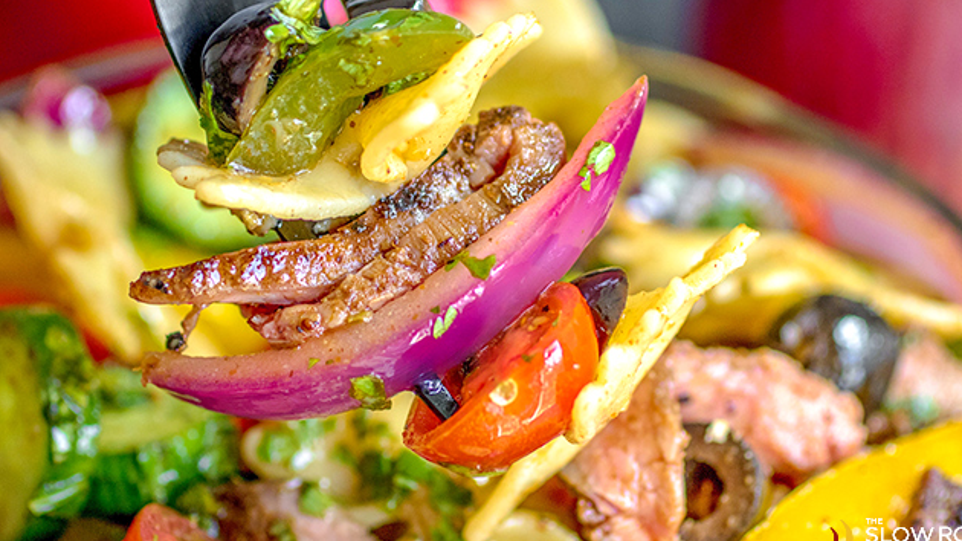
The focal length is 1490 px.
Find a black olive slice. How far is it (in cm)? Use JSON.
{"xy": [719, 489], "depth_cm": 17.9}
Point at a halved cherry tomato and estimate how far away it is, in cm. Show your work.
Location: (513, 387)
Edges: (435, 462), (591, 312)
Span in pixels = sqrt((591 - 435)**2 + (462 - 312)**2) = 216 px
Physical span ~ 2.2 cm
Depth = focal length * physical span / span in pixels = 1490 * 2.2 / 216 = 15.2 cm
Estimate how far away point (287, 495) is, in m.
0.18
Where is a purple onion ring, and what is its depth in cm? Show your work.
Location: (420, 307)
Edges: (209, 408), (640, 124)
Span in pixels = sqrt((640 - 209)**2 + (408 - 124)**2) = 516 px
Physical span ~ 5.2 cm
Depth = focal length * physical span / span in pixels = 1490 * 5.2 / 516 = 15.0 cm
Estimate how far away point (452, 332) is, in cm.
15.0
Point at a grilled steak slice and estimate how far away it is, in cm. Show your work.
Location: (332, 248)
Edges: (139, 300), (506, 156)
Span in pixels = sqrt((506 - 139)**2 + (300 - 156)**2) = 394 px
Physical span ~ 4.0 cm
Depth = focal length * physical span / span in pixels = 1490 * 4.0 / 394 = 15.1 cm
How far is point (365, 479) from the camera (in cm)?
18.8
